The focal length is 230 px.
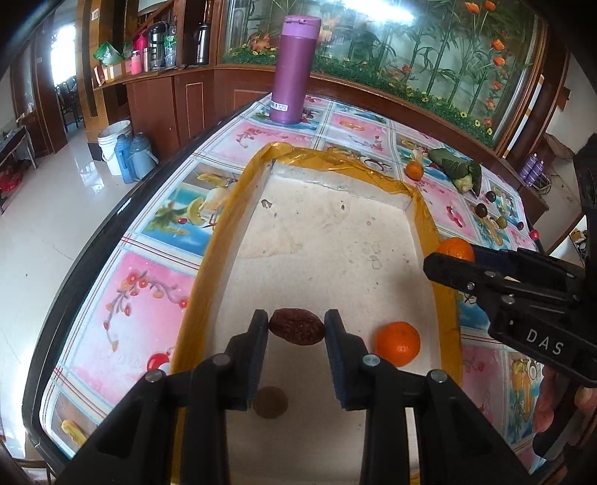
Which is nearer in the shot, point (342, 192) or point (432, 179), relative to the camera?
point (342, 192)

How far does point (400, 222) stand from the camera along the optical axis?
0.812 ft

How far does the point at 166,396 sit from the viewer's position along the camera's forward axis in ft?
0.20

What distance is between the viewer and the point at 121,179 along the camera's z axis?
1267mm

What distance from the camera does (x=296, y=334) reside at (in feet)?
0.38

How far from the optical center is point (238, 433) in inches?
4.35

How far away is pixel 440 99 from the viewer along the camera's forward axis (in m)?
0.86

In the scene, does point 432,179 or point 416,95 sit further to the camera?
point 416,95

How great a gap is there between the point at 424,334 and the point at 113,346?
0.843ft

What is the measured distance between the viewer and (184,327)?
109mm

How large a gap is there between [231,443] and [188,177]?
26.3 centimetres

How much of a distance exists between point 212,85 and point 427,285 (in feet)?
4.68

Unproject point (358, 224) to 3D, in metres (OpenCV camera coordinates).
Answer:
(0.067, -0.035, 0.234)

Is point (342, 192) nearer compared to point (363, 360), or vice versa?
point (363, 360)

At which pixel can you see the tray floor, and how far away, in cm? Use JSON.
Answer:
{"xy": [348, 279], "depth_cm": 19.3}

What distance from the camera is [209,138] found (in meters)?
0.28

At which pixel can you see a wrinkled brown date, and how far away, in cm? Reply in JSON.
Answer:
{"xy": [297, 331], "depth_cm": 11.4}

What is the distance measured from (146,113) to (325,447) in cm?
165.8

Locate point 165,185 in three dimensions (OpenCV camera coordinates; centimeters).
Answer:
(-14.8, -8.2, 22.3)
